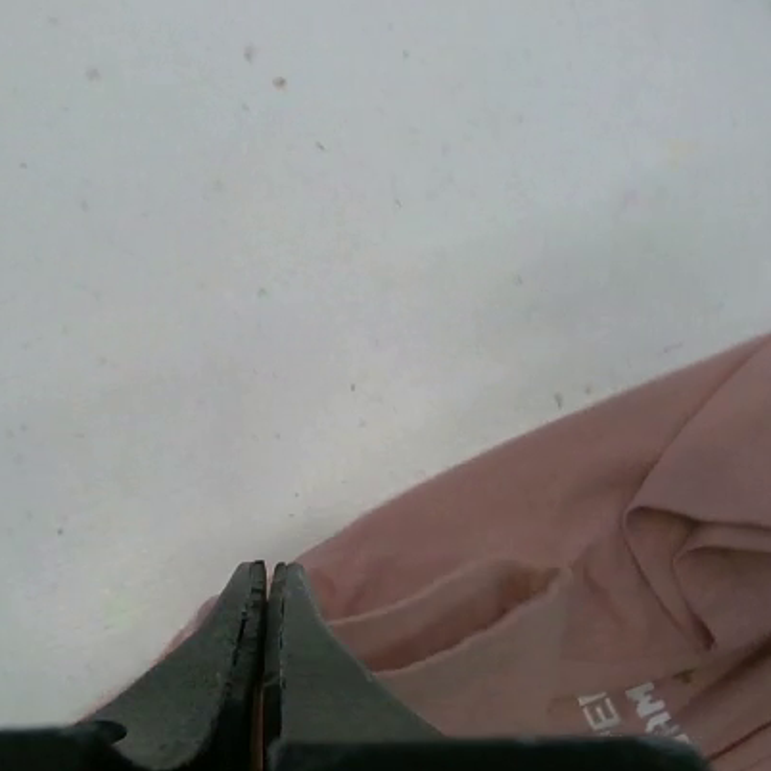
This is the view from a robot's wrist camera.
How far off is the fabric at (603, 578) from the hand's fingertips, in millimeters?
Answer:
246 mm.
